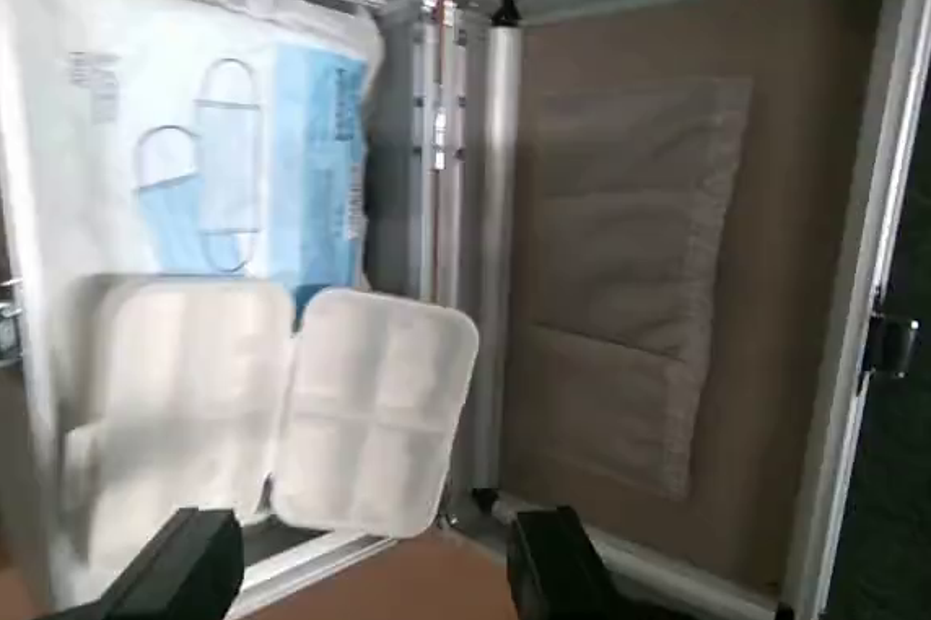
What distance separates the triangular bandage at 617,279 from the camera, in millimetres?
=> Around 253 mm.
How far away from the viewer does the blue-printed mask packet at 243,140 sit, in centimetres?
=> 23.3 cm from the camera.
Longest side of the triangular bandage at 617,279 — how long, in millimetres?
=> It's 164 mm long.
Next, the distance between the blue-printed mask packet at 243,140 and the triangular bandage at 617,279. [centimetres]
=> They're about 15.5 cm apart.
